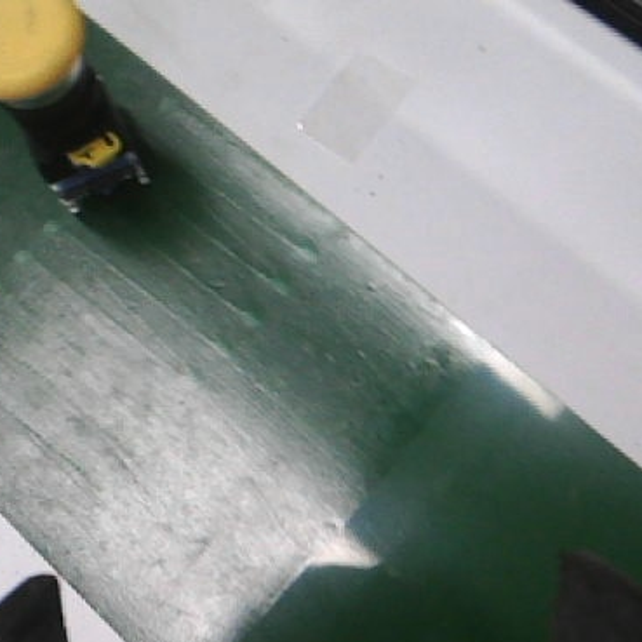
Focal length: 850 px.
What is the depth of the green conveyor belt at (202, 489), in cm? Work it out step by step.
Physical size ≈ 14.3 cm
Endpoints: (99, 609), (394, 268)
Size in pixels = √((394 − 99)² + (609 − 268)²) = 451 px
Distance from the camera = focal length × physical size ÷ size in pixels = 850 × 14.3 ÷ 451 = 27.0 cm
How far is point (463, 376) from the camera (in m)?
0.272
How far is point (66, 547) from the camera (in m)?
0.266
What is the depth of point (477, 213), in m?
0.363
